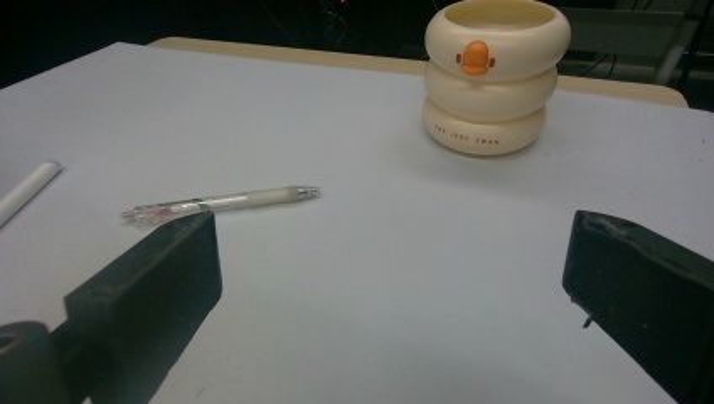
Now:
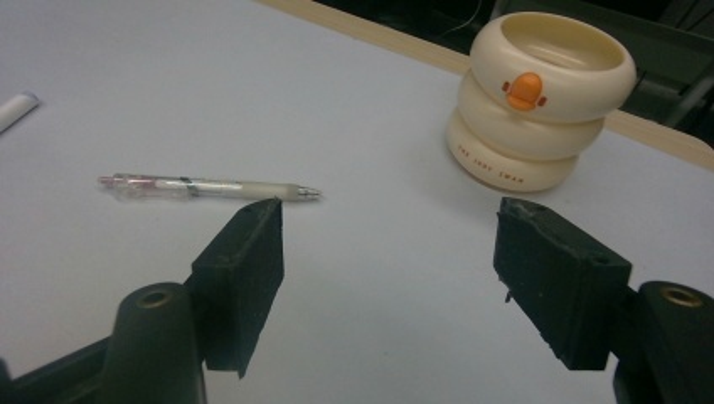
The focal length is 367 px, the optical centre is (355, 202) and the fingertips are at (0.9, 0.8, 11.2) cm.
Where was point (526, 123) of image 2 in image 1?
[486, 88]
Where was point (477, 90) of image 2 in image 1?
[437, 71]
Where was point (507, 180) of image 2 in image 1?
[485, 145]
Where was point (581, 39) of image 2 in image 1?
[518, 13]
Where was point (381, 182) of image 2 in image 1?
[371, 171]
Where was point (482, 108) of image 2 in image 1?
[446, 86]
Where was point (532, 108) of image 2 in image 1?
[486, 71]
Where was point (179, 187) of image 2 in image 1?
[192, 208]
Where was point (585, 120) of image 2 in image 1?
[537, 72]
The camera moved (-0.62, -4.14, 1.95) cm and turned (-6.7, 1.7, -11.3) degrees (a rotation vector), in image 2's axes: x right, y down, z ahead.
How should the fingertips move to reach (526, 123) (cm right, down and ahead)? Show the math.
Same point in image 1: (486, 88)
Lens distortion: small
Corrected for the turn = (486, 88) rotated by (6.7, -1.7, 11.3) degrees = (503, 69)
Shift in y = 69 - 123 = -54 px
Pixels from centre = 69 - 202 = -133 px
Depth = (focal length · move down - pixels from centre · move ahead) / shift = (367 · (-4.14) - (-133) · 1.95) / (-54) = (-1519.38 - (-259.35)) / (-54) = -1260.03 / (-54) = 23.3 cm
Right of the camera = (x - centre x) · depth / focal length = (526 - 355) · 23.3 / 367 = 10.9 cm
Down from the camera = (y - centre y) · depth / focal length = (123 - 202) · 23.3 / 367 = -5.0 cm
From the fingertips = (right, down, depth) - fingertips = (10.9, -5.0, 23.3) - (0.9, 0.8, 11.2) = (10.0, -5.8, 12.1) cm
Between the fingers? no
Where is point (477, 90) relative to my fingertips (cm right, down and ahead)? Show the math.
Same point in image 1: (437, 71)
Lens distortion: small
Corrected for the turn = (437, 71) rotated by (6.7, -1.7, 11.3) degrees = (459, 41)
Shift in y = 41 - 90 = -49 px
Pixels from centre = 41 - 202 = -161 px
Depth = (focal length · move down - pixels from centre · move ahead) / shift = (367 · (-4.14) - (-161) · 1.95) / (-49) = (-1519.38 - (-313.95)) / (-49) = -1205.43 / (-49) = 24.6 cm
Right of the camera = (x - centre x) · depth / focal length = (477 - 355) · 24.6 / 367 = 8.2 cm
Down from the camera = (y - centre y) · depth / focal length = (90 - 202) · 24.6 / 367 = -7.5 cm
From the fingertips = (right, down, depth) - fingertips = (8.2, -7.5, 24.6) - (0.9, 0.8, 11.2) = (7.3, -8.3, 13.4) cm
Between the fingers? no
